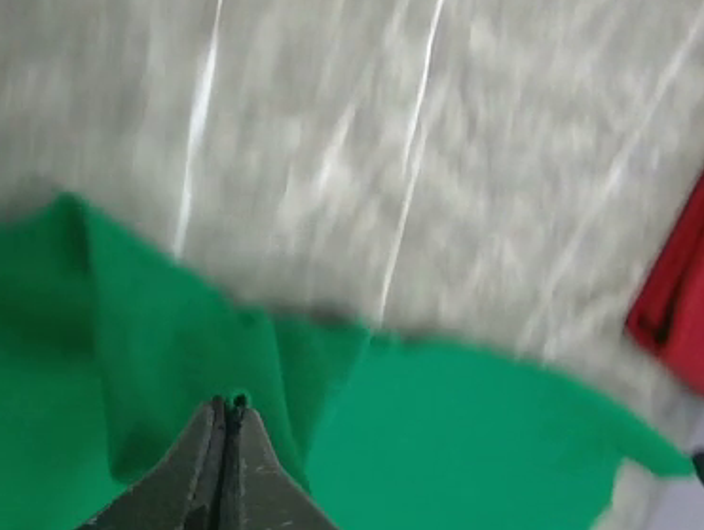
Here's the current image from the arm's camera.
[INFO] pixel column 477, row 405 depth: 0.410 meters
[INFO] camera depth of pixel column 95, row 84: 0.200 meters
[INFO] pixel column 496, row 418/pixel column 295, row 373 farther from lens: pixel column 496, row 418
[INFO] pixel column 420, row 413 observed depth: 0.374 meters
[INFO] pixel column 443, row 111 observed depth: 0.307 meters
